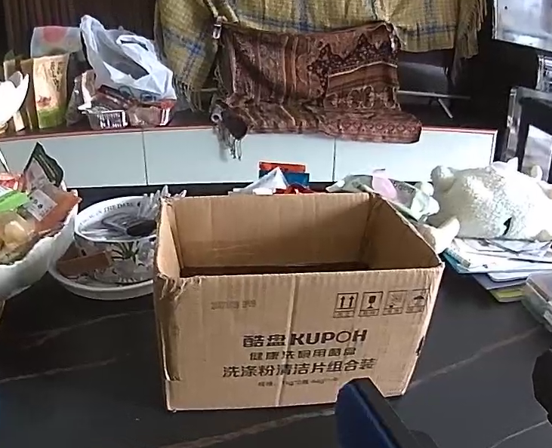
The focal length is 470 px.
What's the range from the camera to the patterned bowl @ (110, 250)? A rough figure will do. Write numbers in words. twenty-two inches
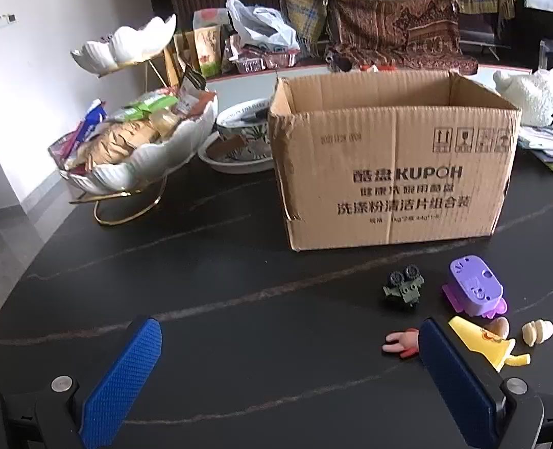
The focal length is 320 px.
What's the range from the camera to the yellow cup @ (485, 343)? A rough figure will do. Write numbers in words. seven inches
